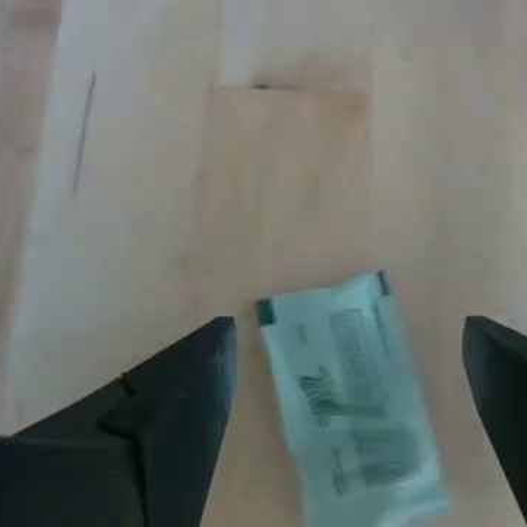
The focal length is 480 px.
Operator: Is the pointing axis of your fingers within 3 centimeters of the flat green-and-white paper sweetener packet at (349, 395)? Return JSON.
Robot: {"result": true}
